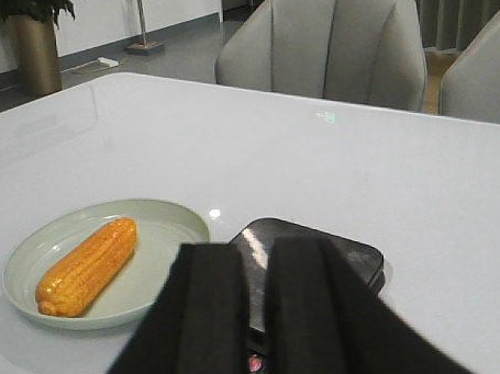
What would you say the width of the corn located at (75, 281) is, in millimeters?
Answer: 44 millimeters.
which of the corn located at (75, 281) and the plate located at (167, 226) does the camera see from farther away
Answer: The plate.
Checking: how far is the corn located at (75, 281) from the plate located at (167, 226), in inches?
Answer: 5.6 inches.
